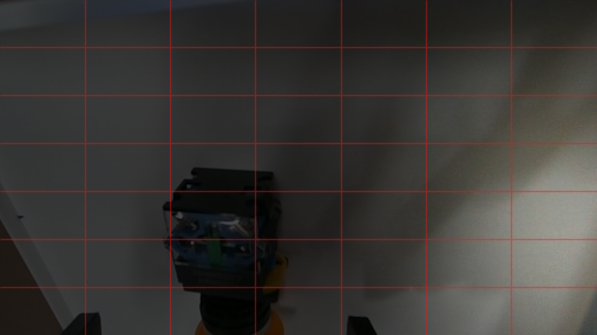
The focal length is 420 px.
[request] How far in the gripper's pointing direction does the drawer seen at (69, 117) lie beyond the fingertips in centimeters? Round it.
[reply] 3 cm
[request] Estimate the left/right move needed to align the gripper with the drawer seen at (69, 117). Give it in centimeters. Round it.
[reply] 7 cm left
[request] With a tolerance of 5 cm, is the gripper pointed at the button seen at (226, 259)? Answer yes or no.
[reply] Yes
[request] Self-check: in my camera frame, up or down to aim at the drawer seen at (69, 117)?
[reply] Up
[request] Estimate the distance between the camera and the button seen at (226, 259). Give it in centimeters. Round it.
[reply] 17 cm
